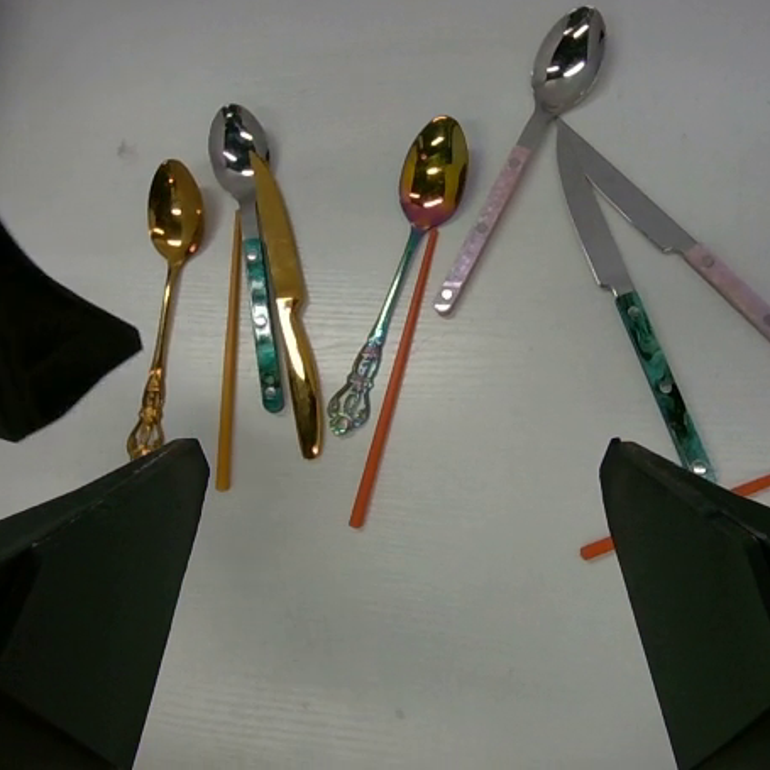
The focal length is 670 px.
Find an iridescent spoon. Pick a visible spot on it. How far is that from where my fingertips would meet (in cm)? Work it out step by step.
Where the fingertips would meet: at (399, 455), depth: about 14.9 cm
Iridescent spoon: at (435, 165), depth: about 39.8 cm
Ahead = object depth - fingertip depth = 39.8 - 14.9 = 24.9 cm
Right of the fingertips: about 2.2 cm
Down from the fingertips: about -13.8 cm
Distance = sqrt(ahead^2 + right^2 + down^2) = sqrt(24.9^2 + 2.2^2 + (-13.8)^2) = 28.6 cm
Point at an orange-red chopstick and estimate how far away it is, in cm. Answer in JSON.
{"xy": [764, 483], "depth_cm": 34.0}
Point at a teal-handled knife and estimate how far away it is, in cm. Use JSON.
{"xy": [601, 253], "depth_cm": 39.0}
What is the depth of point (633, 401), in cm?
36.7
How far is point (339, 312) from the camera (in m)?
0.419
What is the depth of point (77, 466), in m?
0.435
